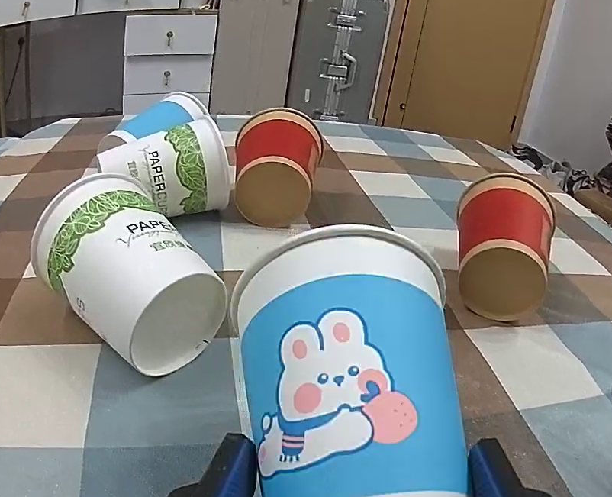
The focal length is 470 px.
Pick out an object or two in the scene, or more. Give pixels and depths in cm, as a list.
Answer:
- cartoon bunny [351, 395]: 11.1 cm

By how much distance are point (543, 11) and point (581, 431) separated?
3.092 meters

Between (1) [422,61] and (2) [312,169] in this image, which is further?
(1) [422,61]

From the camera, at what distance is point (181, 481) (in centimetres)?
17.6

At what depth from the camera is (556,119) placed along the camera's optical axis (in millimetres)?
2627

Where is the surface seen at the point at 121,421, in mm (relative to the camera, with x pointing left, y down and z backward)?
(89, 77, -200)

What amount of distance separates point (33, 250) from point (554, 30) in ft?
10.599

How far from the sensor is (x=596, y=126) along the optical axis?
2286 mm

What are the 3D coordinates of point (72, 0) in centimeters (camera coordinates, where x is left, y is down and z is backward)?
(107.9, -116.7, -173.5)

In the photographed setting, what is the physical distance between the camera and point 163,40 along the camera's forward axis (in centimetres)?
190.3

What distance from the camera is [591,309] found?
0.341 meters

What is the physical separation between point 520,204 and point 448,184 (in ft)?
0.795

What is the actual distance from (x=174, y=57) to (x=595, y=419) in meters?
2.128

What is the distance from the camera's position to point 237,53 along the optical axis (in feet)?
6.435

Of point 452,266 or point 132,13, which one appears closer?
point 452,266

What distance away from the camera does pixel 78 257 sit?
21.4 centimetres

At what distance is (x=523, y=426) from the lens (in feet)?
0.722

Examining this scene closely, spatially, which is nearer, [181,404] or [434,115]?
[181,404]
